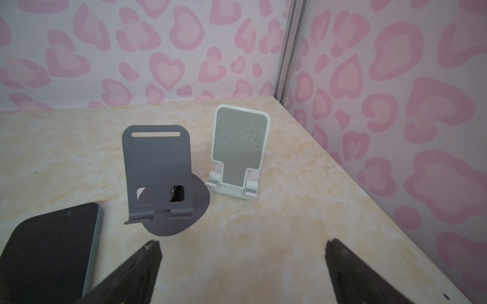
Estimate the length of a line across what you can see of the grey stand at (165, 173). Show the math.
Actual size: about 11.4 cm
Endpoints: (164, 125), (168, 235)
Size in pixels = sqrt((168 - 164)^2 + (235 - 125)^2) = 110 px
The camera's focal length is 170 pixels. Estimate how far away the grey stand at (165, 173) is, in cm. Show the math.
Distance = focal length * actual size / size in pixels = 170 * 11.4 / 110 = 17.6 cm
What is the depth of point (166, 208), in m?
0.167
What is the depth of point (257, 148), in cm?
20.4
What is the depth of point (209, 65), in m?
0.410
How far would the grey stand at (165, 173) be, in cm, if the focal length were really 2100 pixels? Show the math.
Distance = focal length * actual size / size in pixels = 2100 * 11.4 / 110 = 217.6 cm
